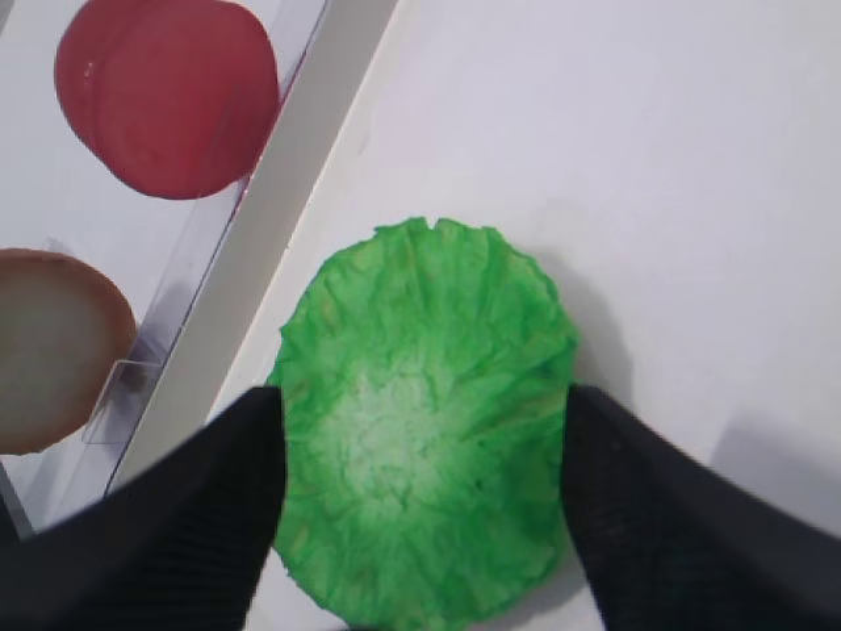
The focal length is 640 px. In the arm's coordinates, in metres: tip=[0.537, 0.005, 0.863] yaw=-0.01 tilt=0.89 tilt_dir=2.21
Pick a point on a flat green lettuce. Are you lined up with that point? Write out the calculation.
Flat green lettuce: pixel (427, 435)
Spot straight below the gripper: (545, 442)
Offset right in the image ≈ -0.037 m
Offset up in the image ≈ 0.004 m
Image right, in the arm's axes = (cos(yaw), sin(yaw)) = (cos(-0.01), sin(-0.01)) = (1.000, -0.010)
Image up, in the arm's axes = (-sin(yaw), cos(yaw)) = (0.010, 1.000)
Move = offset right * image right + offset up * image up = -0.037 * (1.000, -0.010) + 0.004 * (0.010, 1.000) = (-0.037, 0.004) m
Goal = tip + move = (0.537, 0.005) + (-0.037, 0.004) = (0.500, 0.009) m
Length of the move = sqrt((-0.037)^2 + 0.004^2) = 0.037 m
Lined up (within 0.02 m)? 0.037 >= 0.02, so no
